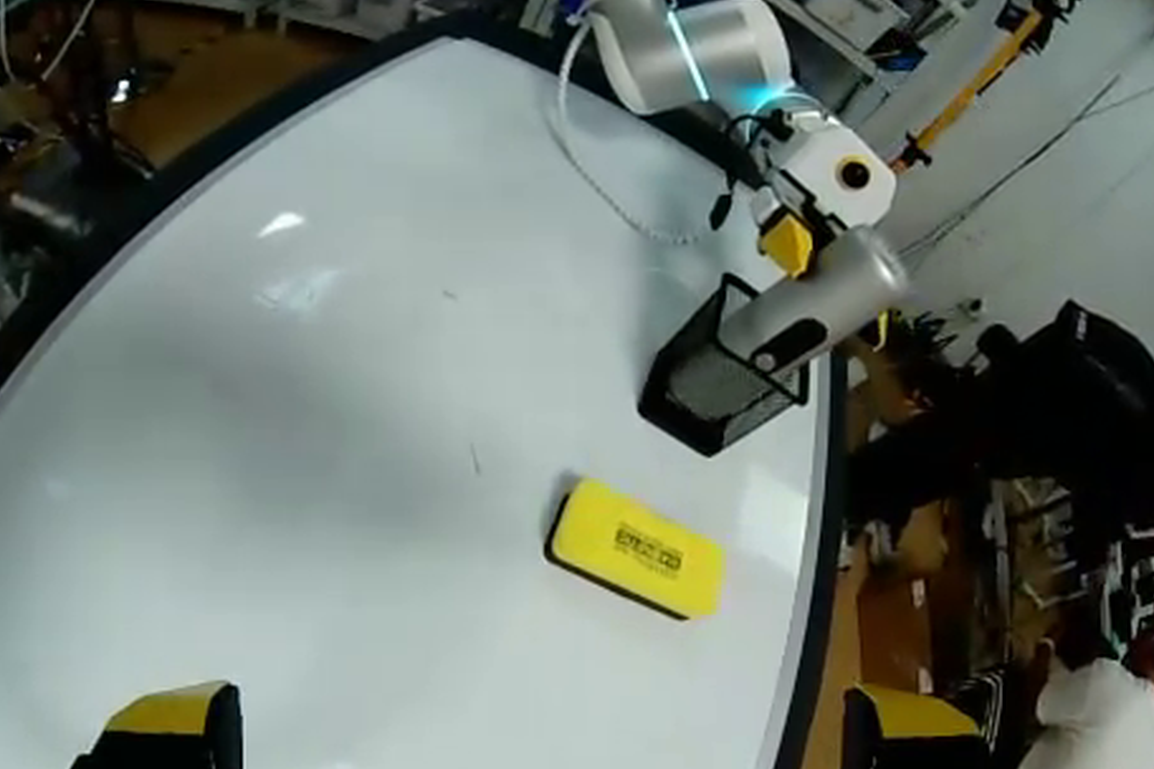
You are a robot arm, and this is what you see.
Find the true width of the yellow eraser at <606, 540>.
50 millimetres
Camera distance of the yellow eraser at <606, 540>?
299 millimetres
